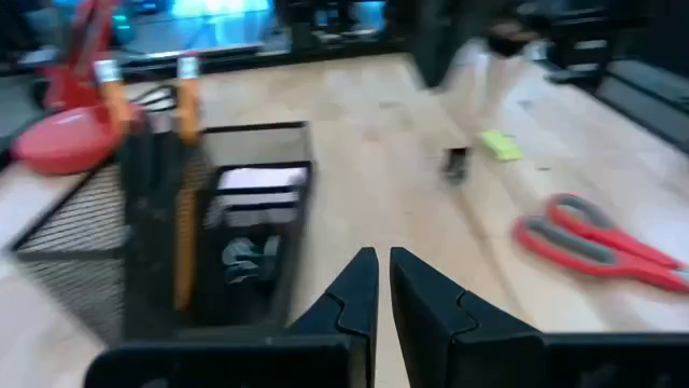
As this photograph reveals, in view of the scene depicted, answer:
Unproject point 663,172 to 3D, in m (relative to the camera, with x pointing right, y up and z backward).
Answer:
(0.283, 0.022, -0.309)

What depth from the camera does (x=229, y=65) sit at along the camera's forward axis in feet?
1.992

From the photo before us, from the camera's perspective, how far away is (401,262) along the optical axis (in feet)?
0.303

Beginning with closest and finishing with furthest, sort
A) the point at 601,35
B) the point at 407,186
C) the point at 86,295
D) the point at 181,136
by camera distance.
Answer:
the point at 86,295, the point at 181,136, the point at 407,186, the point at 601,35

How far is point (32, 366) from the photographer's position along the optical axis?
213mm

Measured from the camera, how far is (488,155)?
0.351 meters

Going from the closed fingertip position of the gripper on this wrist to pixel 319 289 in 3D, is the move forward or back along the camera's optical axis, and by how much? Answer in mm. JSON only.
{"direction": "forward", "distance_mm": 132}

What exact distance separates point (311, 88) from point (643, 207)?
415 millimetres

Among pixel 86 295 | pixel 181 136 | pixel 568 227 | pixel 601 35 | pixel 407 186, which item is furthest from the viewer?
pixel 601 35

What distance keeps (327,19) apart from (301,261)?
512 mm

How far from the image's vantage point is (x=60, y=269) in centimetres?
15.6

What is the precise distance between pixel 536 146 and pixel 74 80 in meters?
0.503

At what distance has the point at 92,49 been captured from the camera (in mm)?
386

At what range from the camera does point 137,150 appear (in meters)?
0.204

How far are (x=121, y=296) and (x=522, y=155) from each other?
1.147 feet

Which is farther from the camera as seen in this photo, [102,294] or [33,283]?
[33,283]

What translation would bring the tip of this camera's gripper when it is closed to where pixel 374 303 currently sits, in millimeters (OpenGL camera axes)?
(-5, -3, 38)

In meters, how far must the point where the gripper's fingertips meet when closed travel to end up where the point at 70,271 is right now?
0.146

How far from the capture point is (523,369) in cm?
3.8

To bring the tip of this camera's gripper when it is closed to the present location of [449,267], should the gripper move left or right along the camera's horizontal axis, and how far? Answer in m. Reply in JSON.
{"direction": "right", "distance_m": 0.063}

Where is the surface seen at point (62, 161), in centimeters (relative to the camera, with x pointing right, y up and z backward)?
(-30.9, 3.9, -37.4)

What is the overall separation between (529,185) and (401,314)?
0.269m

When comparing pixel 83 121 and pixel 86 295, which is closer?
pixel 86 295

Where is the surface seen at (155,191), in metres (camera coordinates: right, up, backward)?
(-0.107, 0.003, -0.193)

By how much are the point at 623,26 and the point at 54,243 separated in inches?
33.49

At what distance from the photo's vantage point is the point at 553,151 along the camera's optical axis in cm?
34.9

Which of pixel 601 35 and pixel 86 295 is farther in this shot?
pixel 601 35
